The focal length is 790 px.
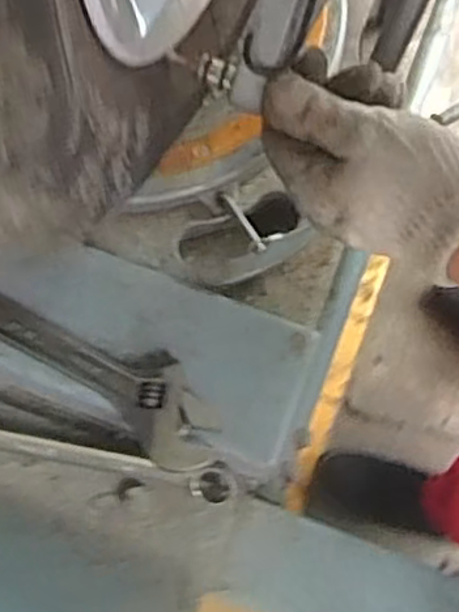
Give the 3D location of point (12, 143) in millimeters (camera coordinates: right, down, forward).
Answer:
(-72, -53, 262)

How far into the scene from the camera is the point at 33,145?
0.902ft

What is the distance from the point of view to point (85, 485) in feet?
1.794

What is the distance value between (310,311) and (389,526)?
2.266 ft

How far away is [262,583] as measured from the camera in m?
0.552

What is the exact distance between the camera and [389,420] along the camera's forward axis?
1300 mm

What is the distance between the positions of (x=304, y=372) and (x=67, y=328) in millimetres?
162

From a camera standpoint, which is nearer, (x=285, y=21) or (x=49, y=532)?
(x=285, y=21)

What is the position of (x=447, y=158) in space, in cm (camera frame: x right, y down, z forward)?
(11.0, -7.3, 42.3)

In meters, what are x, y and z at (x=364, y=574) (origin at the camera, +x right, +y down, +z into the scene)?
(0.098, 0.197, 0.564)

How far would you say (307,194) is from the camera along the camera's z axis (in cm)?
44.8

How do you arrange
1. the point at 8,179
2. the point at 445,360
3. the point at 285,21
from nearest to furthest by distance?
the point at 8,179 < the point at 285,21 < the point at 445,360

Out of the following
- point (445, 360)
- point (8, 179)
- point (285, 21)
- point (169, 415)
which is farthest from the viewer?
point (445, 360)

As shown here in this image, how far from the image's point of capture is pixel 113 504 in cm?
54.5

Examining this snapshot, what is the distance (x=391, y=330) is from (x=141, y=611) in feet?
2.979

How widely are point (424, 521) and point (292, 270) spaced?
744mm

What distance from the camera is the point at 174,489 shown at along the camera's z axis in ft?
1.790

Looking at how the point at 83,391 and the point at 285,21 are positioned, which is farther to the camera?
the point at 83,391

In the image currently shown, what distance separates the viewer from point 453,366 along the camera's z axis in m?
1.340

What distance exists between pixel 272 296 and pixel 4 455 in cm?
23.4

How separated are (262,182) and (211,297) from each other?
111 millimetres

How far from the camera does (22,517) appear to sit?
0.524m
